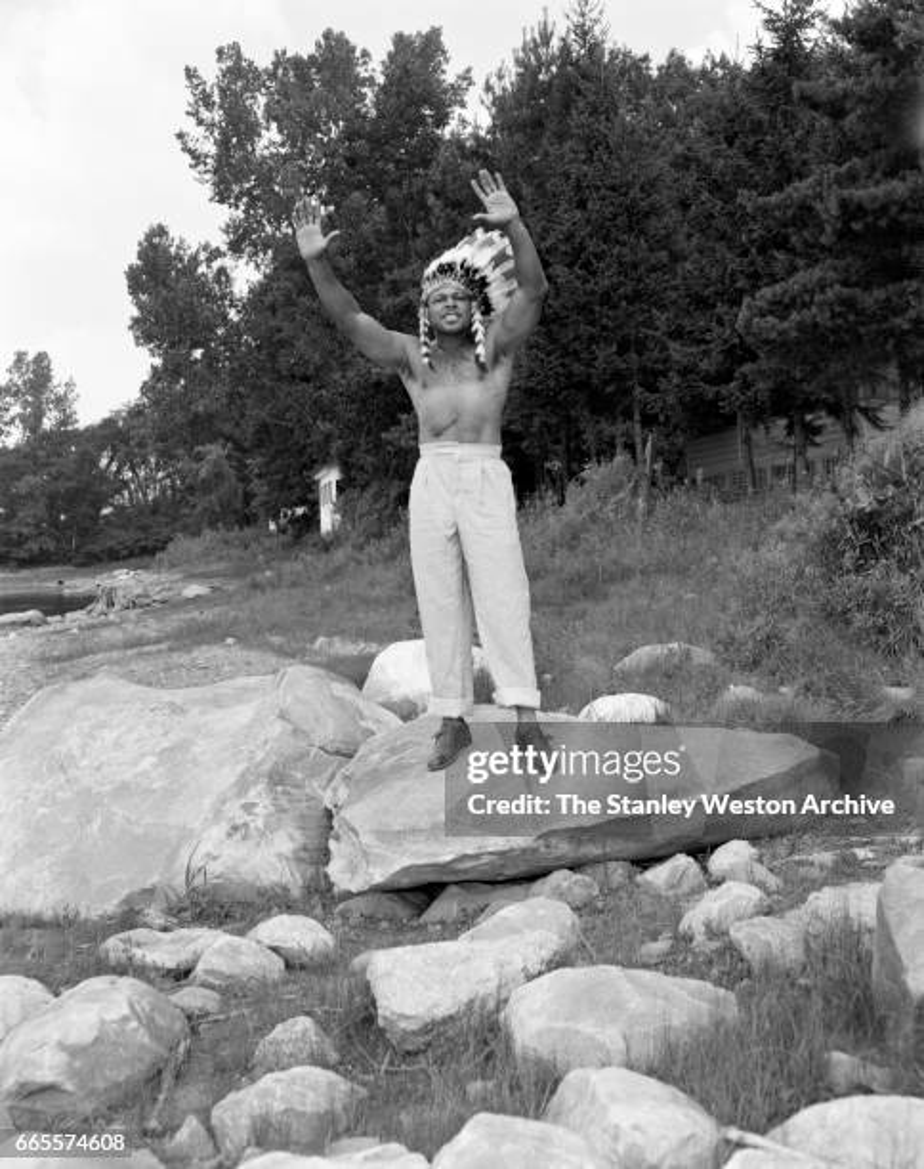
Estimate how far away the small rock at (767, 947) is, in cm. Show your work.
Edge pixels: (730, 940), (805, 940)
Actual span ~ 26.3 cm
Span in the image = 805 - 730 = 75 px
Focal length ~ 1210 px
Depth = focal length * actual span / span in the image = 1210 * 26.3 / 75 = 424.3 cm
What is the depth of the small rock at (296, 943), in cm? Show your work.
Edge pixels: (266, 918), (330, 960)
Actual span ~ 33.0 cm
Span in the image = sqrt((330 - 266)**2 + (960 - 918)**2) = 77 px
Depth = focal length * actual span / span in the image = 1210 * 33.0 / 77 = 518.6 cm
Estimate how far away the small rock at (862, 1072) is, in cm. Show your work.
Edge pixels: (825, 1072), (891, 1073)
Actual span ~ 18.3 cm
Span in the image = sqrt((891 - 825)**2 + (1073 - 1072)**2) = 66 px
Depth = focal length * actual span / span in the image = 1210 * 18.3 / 66 = 335.5 cm
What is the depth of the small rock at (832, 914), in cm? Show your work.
Edge pixels: (784, 916), (876, 906)
Actual span ~ 34.0 cm
Span in the image = sqrt((876 - 784)**2 + (916 - 906)**2) = 93 px
Depth = focal length * actual span / span in the image = 1210 * 34.0 / 93 = 442.4 cm
